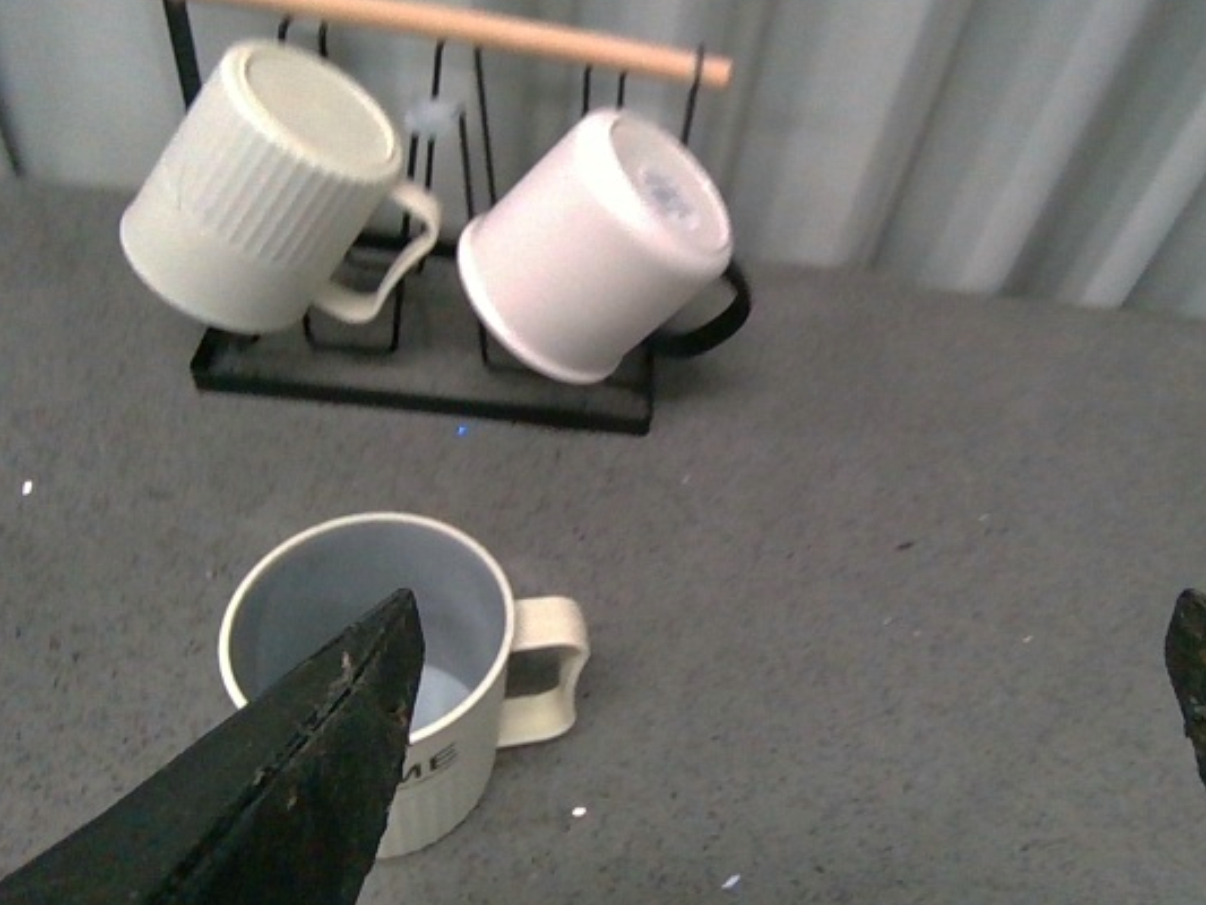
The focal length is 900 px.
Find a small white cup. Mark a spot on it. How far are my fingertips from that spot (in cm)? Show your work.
Where the fingertips would meet: pixel (775, 614), depth ~ 10.0 cm
Small white cup: pixel (609, 231), depth ~ 35.9 cm
Ahead = object depth - fingertip depth = 35.9 - 10.0 = 25.9 cm
Right of the fingertips ~ -4.6 cm
Down from the fingertips ~ -9.4 cm
Distance = sqrt(ahead**2 + right**2 + down**2) = sqrt(25.9**2 + (-4.6)**2 + (-9.4)**2) = 27.9 cm
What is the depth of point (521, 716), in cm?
34.4
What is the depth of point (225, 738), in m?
0.07
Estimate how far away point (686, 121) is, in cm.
41.8
